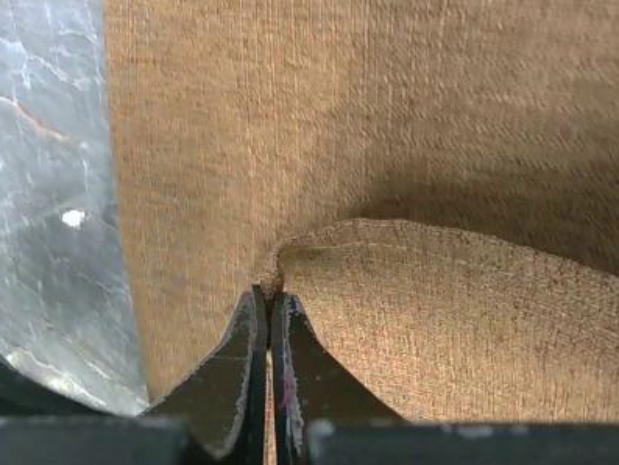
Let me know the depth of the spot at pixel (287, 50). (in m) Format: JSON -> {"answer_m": 0.149}
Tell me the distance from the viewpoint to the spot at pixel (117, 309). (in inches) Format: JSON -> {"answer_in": 10.6}
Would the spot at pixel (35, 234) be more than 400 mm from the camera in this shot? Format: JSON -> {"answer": false}
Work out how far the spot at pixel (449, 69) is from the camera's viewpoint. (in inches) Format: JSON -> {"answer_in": 5.1}
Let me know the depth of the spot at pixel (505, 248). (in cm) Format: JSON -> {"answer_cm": 13.5}
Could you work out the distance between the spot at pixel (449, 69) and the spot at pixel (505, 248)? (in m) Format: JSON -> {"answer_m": 0.041}
